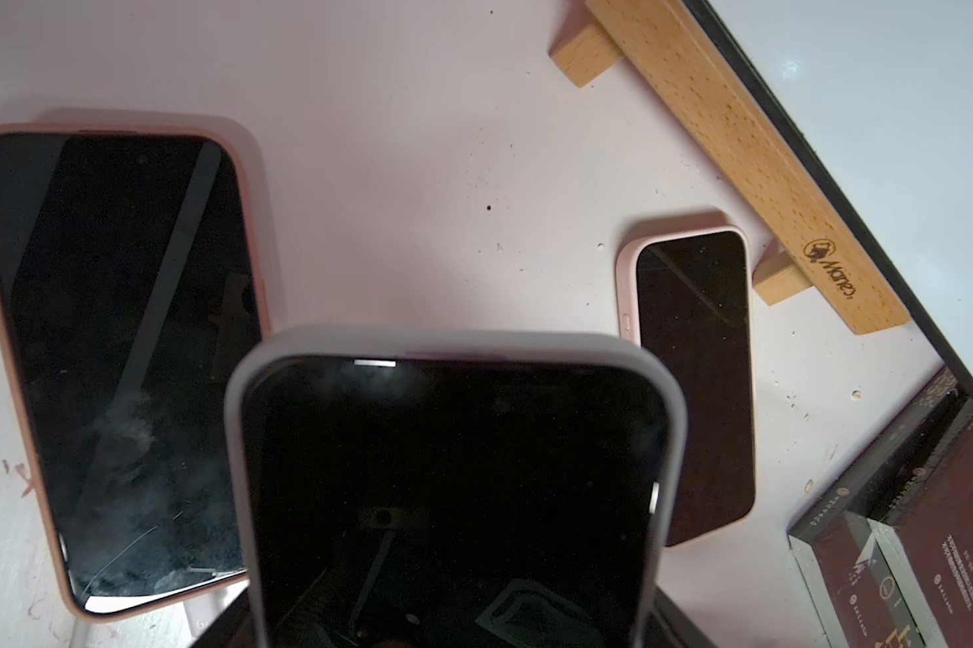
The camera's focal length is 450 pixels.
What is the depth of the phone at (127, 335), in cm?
14.2
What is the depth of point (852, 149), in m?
0.174
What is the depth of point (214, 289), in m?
0.154
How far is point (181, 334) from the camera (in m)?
0.152
